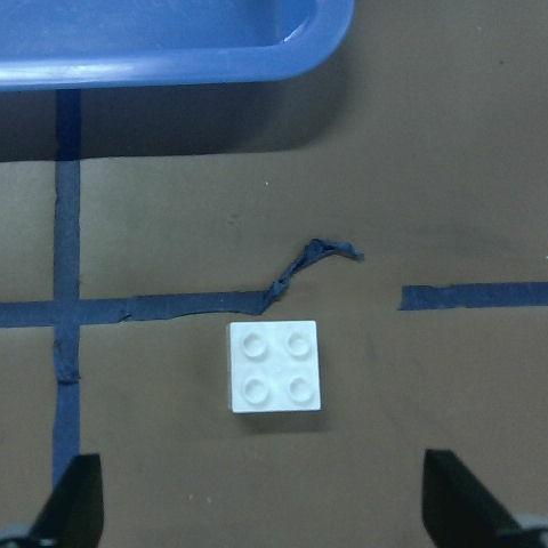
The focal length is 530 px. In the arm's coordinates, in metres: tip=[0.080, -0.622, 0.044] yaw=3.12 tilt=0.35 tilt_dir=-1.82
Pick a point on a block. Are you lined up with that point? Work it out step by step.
Block: at (272, 354)
Spot straight below the gripper: (242, 450)
Error right in the image: about 0.009 m
Error up in the image: about 0.035 m
Image right, in the arm's axes = (cos(yaw), sin(yaw)) = (cos(3.12), sin(3.12)) = (-1.000, 0.022)
Image up, in the arm's axes = (-sin(yaw), cos(yaw)) = (-0.022, -1.000)
Move = error right * image right + error up * image up = 0.009 * (-1.000, 0.022) + 0.035 * (-0.022, -1.000) = (-0.010, -0.035) m
New position = tip + move = (0.080, -0.622) + (-0.010, -0.035) = (0.070, -0.657) m
Length of the move = sqrt((-0.010)^2 + (-0.035)^2) = 0.036 m
Lined up (within 0.02 m)? 0.036 >= 0.02, so no
